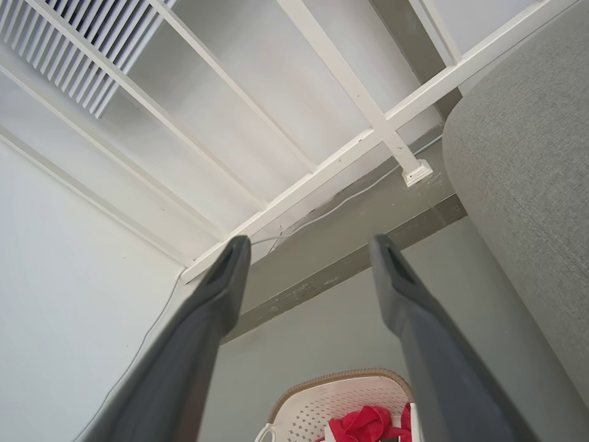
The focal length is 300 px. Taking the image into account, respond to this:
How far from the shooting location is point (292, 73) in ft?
2.921

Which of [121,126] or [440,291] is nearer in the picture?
[440,291]

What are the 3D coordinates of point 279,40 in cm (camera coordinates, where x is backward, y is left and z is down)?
(-84.4, 4.2, -51.3)

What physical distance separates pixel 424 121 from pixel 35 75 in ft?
3.568

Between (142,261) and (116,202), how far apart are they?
211mm

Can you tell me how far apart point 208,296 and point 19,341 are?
44.93 inches

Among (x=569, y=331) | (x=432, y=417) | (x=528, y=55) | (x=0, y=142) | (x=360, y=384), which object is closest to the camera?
(x=432, y=417)

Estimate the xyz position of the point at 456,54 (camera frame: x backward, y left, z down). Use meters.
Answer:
(-0.612, -0.342, -0.350)

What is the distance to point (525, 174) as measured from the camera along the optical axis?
24.8 cm

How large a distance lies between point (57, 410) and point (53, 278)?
0.417 meters

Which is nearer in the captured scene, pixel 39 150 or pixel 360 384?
pixel 360 384

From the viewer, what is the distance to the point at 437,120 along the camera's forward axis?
881 mm

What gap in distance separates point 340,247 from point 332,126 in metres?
0.411

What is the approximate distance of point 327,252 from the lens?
2.784ft

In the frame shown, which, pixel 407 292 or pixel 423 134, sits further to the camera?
pixel 423 134

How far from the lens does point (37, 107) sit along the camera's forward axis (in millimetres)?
847

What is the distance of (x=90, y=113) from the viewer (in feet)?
2.666

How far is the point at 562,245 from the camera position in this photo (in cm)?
19.9

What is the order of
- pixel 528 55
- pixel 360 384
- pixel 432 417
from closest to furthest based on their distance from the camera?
pixel 432 417
pixel 528 55
pixel 360 384

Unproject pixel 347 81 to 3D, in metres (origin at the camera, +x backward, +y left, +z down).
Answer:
(-0.661, -0.119, -0.310)

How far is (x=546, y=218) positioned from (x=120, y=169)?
3.488ft

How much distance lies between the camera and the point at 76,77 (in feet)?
2.492

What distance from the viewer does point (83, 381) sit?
0.936m
